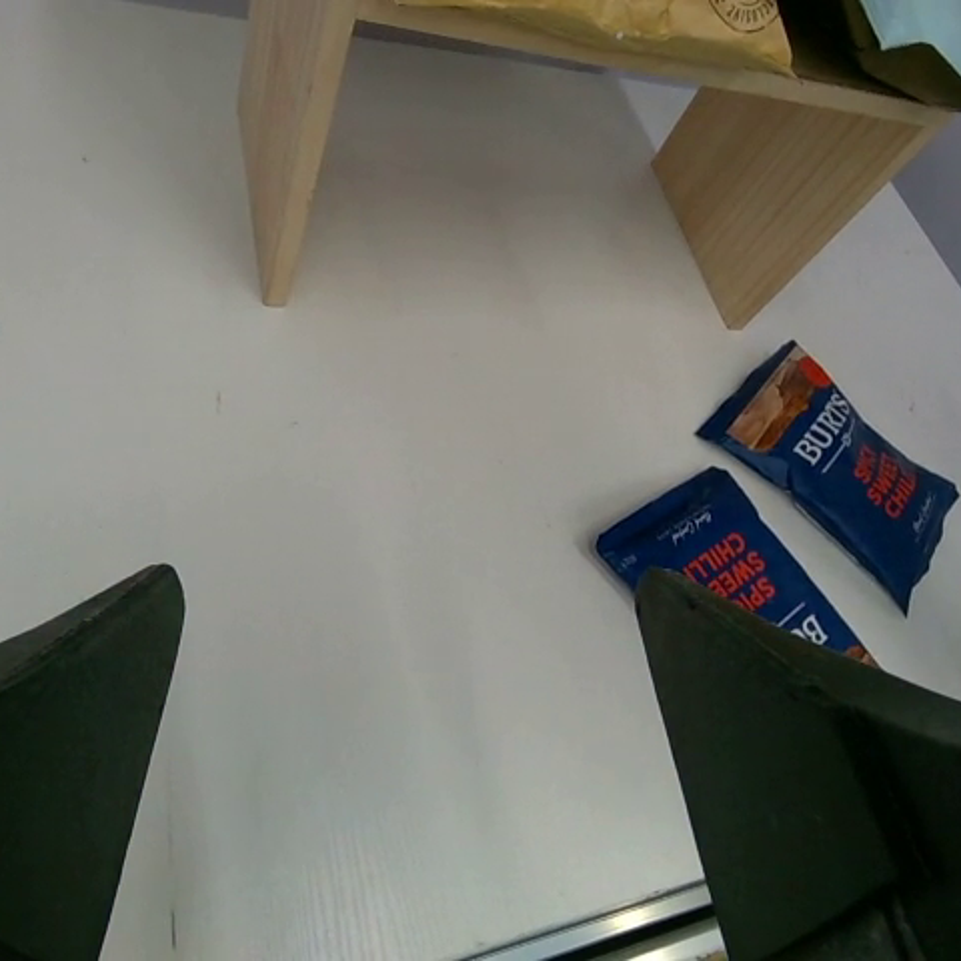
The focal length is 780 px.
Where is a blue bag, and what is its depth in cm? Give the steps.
Location: (789, 425)
Edges: (742, 385), (934, 550)
Apparent size = √((934 - 742)² + (550 - 385)²) = 253 px
Actual size ≈ 18.4 cm
Distance = focal length · actual size / apparent size = 780 · 18.4 / 253 = 56.7 cm
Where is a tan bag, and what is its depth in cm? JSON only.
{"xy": [709, 31], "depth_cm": 37.2}
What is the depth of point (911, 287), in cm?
77.6
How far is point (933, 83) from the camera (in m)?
0.441
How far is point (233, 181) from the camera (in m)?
0.557
